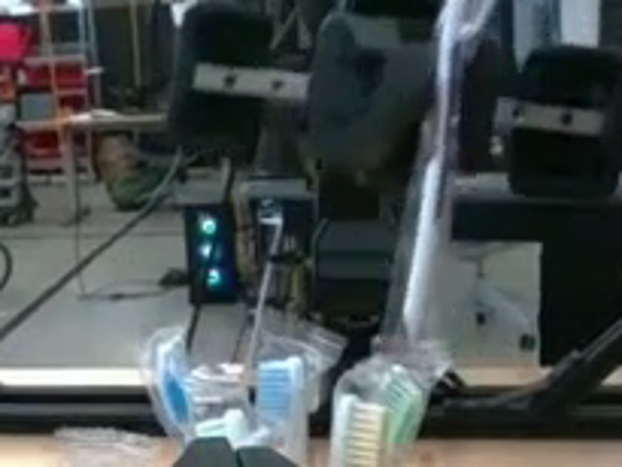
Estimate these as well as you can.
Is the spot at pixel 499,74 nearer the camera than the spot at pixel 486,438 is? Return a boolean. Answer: True
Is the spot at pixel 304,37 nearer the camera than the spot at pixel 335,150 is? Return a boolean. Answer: False
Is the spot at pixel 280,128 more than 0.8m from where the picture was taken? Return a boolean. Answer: False
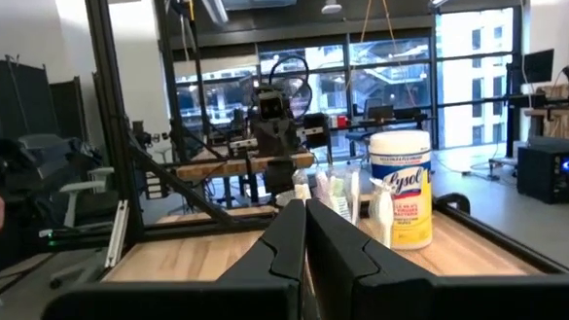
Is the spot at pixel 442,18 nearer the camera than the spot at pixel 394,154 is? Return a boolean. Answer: False
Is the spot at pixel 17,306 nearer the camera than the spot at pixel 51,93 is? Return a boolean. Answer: True
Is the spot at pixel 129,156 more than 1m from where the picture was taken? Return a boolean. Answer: False
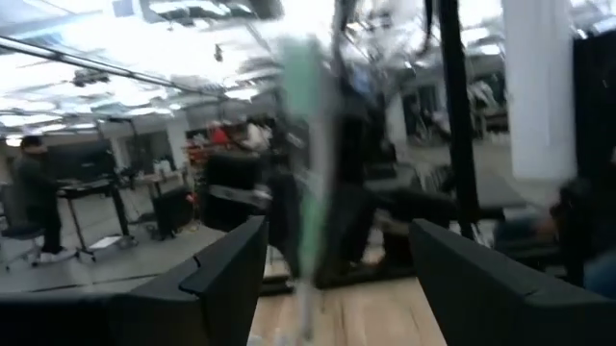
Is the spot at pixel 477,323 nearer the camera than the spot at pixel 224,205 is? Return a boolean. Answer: True
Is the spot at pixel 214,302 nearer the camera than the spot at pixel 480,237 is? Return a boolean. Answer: True
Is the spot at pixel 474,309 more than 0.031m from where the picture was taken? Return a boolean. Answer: True
